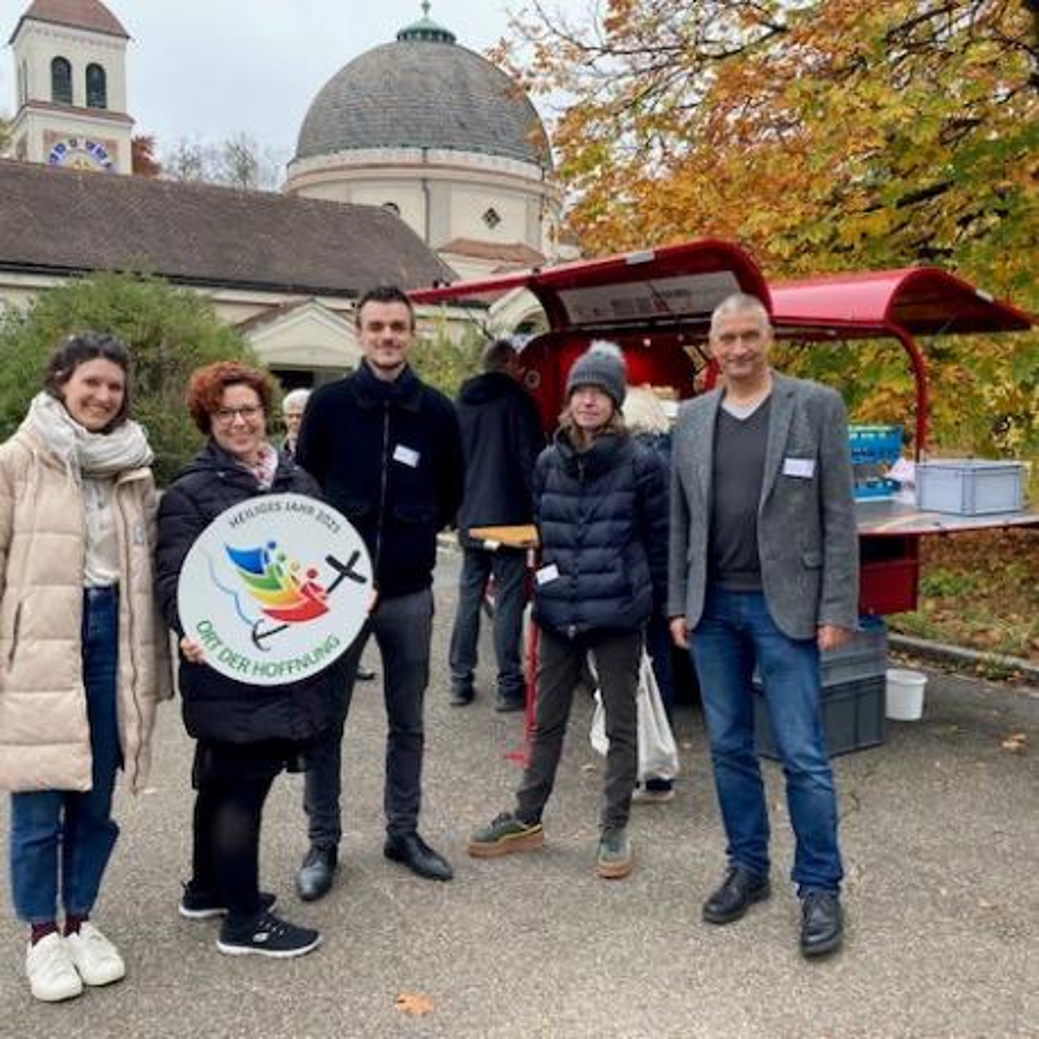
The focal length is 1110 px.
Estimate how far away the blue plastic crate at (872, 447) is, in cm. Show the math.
Edges: (848, 444), (903, 444)
Physical size: about 31.5 cm
Size in pixels = 903 - 848 = 55 px
Distance from the camera = focal length * physical size / size in pixels = 1110 * 31.5 / 55 = 635.7 cm
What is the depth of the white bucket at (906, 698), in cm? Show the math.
Edges: (906, 668), (906, 722)
Physical size: about 28.8 cm
Size in pixels = 722 - 668 = 54 px
Distance from the camera = focal length * physical size / size in pixels = 1110 * 28.8 / 54 = 592.0 cm
